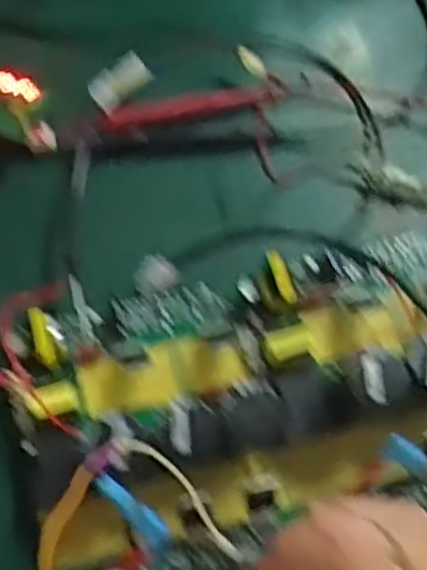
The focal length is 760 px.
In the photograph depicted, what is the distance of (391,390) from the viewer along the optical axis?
362 millimetres

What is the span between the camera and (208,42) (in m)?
0.479

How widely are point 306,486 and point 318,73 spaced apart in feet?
0.787

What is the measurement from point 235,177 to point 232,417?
15.9 cm

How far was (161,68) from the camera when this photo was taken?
1.546 feet

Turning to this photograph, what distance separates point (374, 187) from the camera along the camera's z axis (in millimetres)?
440

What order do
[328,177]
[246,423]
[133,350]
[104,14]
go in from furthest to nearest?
[104,14] > [328,177] > [133,350] > [246,423]

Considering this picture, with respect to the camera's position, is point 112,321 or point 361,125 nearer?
point 112,321

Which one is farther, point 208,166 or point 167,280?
point 208,166

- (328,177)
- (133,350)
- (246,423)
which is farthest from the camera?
(328,177)

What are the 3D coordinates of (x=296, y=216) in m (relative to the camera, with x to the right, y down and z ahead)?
(0.045, -0.038, 0.421)

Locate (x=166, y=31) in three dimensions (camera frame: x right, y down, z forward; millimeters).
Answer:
(-30, -163, 485)

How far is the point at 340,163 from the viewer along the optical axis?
1.477 feet

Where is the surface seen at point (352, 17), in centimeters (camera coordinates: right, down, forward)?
(8.6, -16.5, 47.3)

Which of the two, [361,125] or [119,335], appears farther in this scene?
[361,125]

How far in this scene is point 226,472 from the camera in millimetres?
387

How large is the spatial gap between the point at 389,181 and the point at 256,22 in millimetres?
135

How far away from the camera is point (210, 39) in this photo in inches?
18.86

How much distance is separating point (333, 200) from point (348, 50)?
0.337ft

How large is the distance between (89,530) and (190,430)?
7.9 centimetres

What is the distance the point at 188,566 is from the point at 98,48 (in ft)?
1.007

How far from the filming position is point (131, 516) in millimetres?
328

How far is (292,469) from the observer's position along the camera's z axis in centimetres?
40.0
